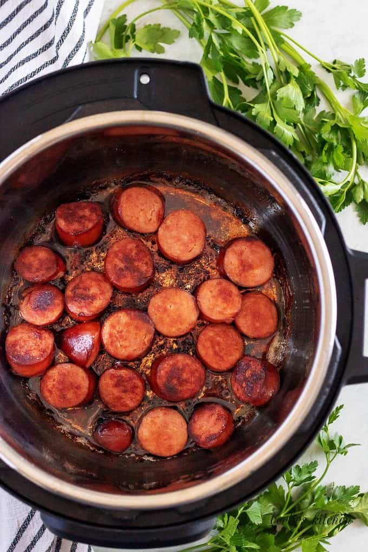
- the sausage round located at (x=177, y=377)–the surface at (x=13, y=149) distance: 7.5 in
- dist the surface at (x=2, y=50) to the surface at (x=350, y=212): 11.2 in
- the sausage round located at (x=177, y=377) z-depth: 22.2 in
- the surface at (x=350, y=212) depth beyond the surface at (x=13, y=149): 4.2 in
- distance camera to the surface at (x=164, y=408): 22.4 in
